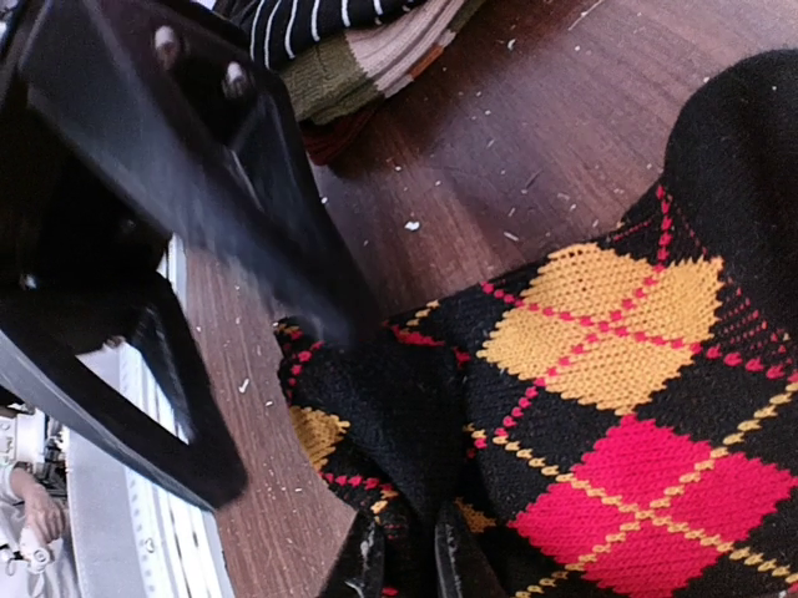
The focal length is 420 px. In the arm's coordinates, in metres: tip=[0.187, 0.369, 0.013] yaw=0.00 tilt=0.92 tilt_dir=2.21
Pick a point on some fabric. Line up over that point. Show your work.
Fabric: pixel (596, 399)
Where the gripper would land: (413, 523)
Error right in the picture ~ 0.045 m
Error up in the picture ~ 0.028 m
Picture right, in the arm's axes = (cos(yaw), sin(yaw)) = (cos(0.00), sin(0.00)) = (1.000, 0.000)
Picture up, in the arm's axes = (-sin(yaw), cos(yaw)) = (0.000, 1.000)
Move = error right * picture right + error up * picture up = 0.045 * (1.000, 0.000) + 0.028 * (0.000, 1.000) = (0.045, 0.028) m
Target = tip + move = (0.187, 0.369) + (0.045, 0.028) = (0.232, 0.397) m
Length of the move = sqrt(0.045**2 + 0.028**2) = 0.053 m
Lined up before moving (within 0.02 m)? 0.053 >= 0.02, so no
